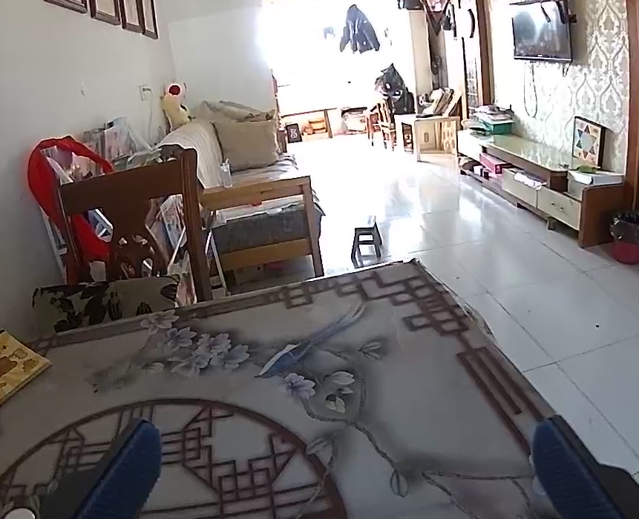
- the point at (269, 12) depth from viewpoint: 4.72 m
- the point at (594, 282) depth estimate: 2.01 m
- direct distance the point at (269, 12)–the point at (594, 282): 4.47 m
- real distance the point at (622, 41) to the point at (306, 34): 3.70 m
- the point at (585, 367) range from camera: 1.48 m
